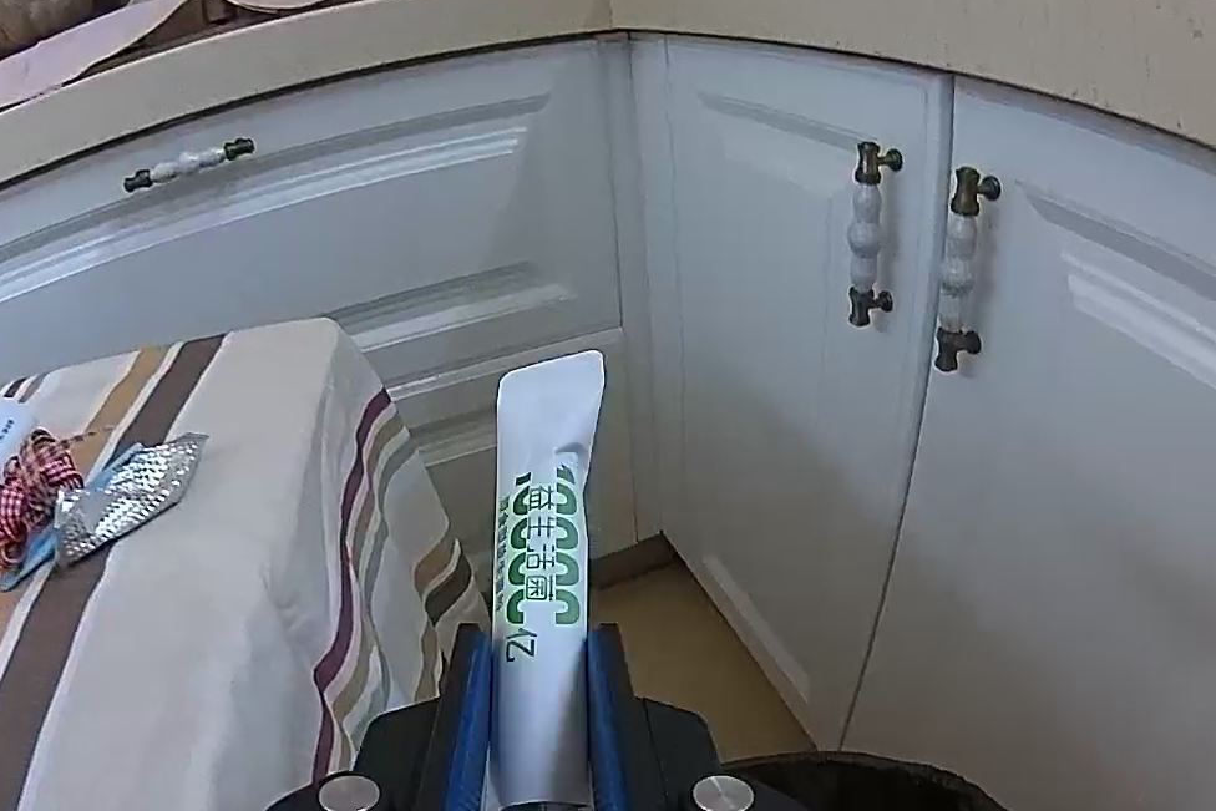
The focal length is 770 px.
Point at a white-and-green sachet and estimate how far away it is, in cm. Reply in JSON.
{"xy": [545, 553], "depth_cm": 14.0}
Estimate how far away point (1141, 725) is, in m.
0.309
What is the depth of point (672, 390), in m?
0.836
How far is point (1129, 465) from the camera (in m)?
0.300
